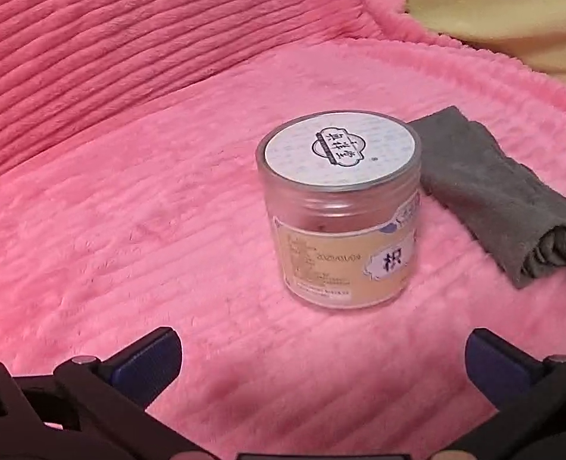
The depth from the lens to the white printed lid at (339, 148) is 250 millimeters.
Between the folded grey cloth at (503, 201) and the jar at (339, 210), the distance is 111 millimeters.
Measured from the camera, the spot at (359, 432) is 204 millimeters away.
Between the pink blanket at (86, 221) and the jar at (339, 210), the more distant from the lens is the pink blanket.
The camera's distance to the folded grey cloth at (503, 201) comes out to 260 millimeters.
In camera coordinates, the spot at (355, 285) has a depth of 257 millimeters.
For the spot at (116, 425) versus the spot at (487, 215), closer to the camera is the spot at (116, 425).
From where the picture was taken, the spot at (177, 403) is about 234 millimeters away.
